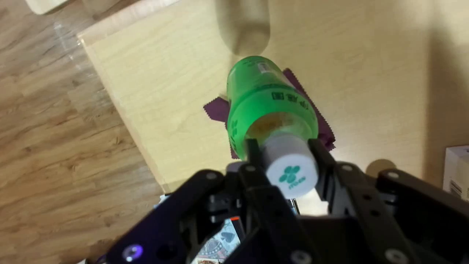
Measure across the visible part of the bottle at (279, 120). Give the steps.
True span ≈ 6.1 cm
Opposite edges: (239, 157), (305, 98)
Apparent span = √((305 − 239)² + (157 − 98)²) = 89 px
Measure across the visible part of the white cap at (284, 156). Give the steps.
True span ≈ 3.7 cm
Opposite edges: (274, 135), (304, 194)
Apparent span = √((304 − 274)² + (194 − 135)²) = 66 px
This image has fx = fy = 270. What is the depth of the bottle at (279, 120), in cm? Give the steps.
Distance from the camera = focal length × true span / apparent span = 270 × 6.1 / 89 = 18.5 cm
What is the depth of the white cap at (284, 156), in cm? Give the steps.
Distance from the camera = focal length × true span / apparent span = 270 × 3.7 / 66 = 15.1 cm
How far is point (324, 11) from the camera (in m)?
0.348
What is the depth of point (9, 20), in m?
1.347
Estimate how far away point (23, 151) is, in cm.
163.1
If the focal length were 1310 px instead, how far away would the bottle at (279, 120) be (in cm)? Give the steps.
Distance from the camera = focal length × true span / apparent span = 1310 × 6.1 / 89 = 89.8 cm
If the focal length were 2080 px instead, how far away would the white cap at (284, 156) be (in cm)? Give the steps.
Distance from the camera = focal length × true span / apparent span = 2080 × 3.7 / 66 = 116.6 cm
